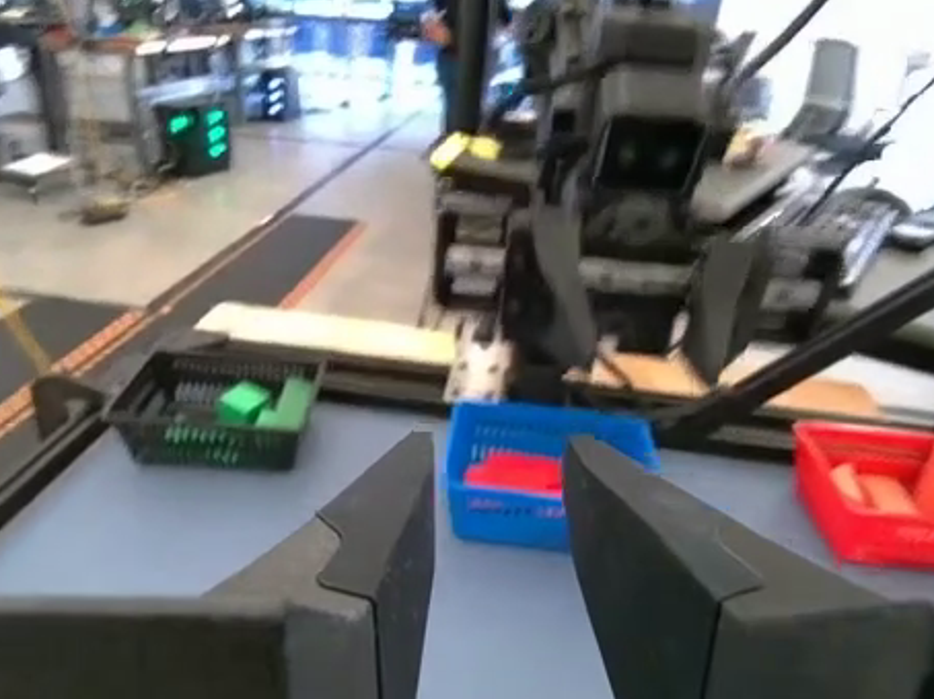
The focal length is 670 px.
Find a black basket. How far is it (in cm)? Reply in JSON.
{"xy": [186, 430], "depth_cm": 50.6}
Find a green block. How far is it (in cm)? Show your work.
Location: (239, 403)
Edge pixels: (217, 402), (268, 402)
Size in the image = 268 - 217 = 51 px
Real size ≈ 4.2 cm
Depth = focal length · real size / size in the image = 670 · 4.2 / 51 = 55.2 cm
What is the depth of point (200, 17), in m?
4.72
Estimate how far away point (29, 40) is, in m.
3.95
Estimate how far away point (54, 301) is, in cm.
277.2
